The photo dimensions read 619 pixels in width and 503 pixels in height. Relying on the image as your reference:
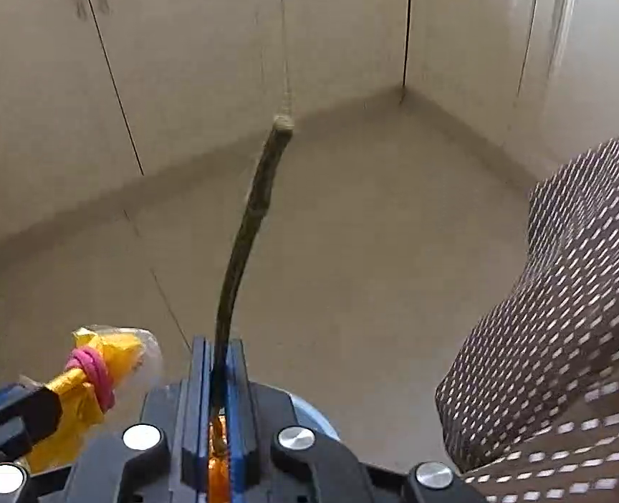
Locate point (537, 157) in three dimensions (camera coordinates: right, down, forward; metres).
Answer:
(0.613, -0.236, 1.039)

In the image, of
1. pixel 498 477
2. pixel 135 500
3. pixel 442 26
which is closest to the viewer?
pixel 135 500

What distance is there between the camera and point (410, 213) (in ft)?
3.598

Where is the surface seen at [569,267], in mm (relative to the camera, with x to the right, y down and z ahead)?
(185, 12, 272)

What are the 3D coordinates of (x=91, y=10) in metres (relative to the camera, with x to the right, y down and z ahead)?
(-0.404, -0.480, 0.697)

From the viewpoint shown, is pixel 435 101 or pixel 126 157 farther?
pixel 435 101

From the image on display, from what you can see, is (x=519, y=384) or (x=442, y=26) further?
(x=442, y=26)

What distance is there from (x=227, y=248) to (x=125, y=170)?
12.64 inches

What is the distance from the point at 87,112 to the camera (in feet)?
2.769

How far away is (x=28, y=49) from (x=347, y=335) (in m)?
0.857

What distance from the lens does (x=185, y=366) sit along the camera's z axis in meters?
0.812

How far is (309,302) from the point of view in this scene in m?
0.920

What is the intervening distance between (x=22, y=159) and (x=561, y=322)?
100.5cm

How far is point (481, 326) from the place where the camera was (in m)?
0.398

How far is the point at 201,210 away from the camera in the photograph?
3.576ft

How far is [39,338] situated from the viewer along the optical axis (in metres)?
0.828

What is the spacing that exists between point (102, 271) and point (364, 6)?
972mm

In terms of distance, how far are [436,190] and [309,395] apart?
655mm

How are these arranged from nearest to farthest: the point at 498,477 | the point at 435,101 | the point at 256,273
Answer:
the point at 498,477 → the point at 256,273 → the point at 435,101

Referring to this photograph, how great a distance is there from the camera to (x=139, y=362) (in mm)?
175

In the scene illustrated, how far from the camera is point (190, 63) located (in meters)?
0.911

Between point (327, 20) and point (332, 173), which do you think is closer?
point (327, 20)

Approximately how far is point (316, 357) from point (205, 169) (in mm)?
603
